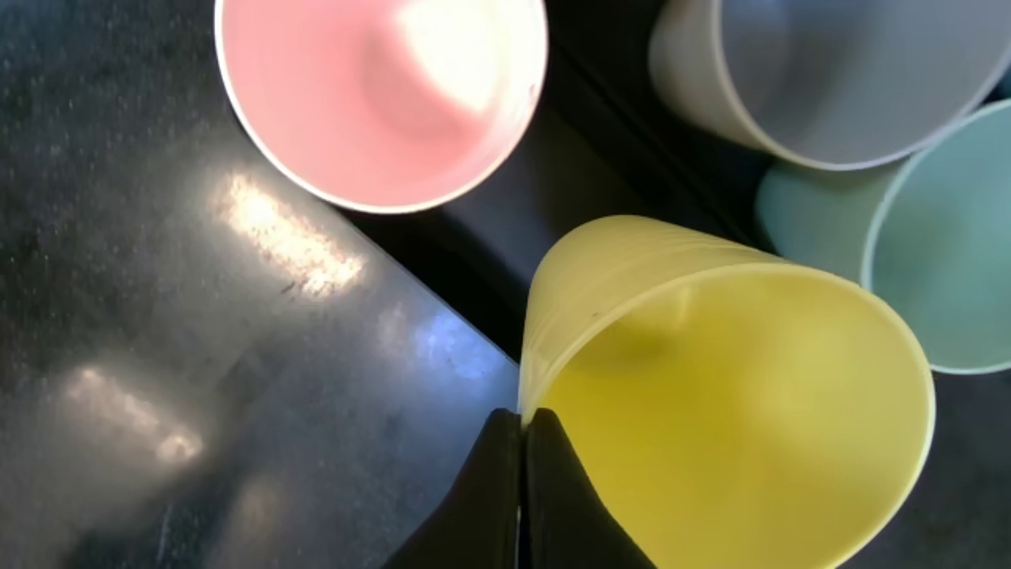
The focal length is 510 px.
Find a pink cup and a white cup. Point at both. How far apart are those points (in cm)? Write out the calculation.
Pink cup: pixel (384, 87), depth ≈ 19.4 cm
White cup: pixel (830, 81), depth ≈ 17.6 cm
Gap across the image ≈ 15.9 cm
Depth gap = 19.4 − 17.6 = 1.8 cm
Total distance = √(gap across the image² + depth gap²) = √(15.9² + 1.8²) = 16.0 cm
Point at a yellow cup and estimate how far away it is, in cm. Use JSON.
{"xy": [729, 372], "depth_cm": 15.0}
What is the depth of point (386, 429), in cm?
24.7
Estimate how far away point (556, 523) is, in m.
0.06
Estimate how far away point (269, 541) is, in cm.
25.9
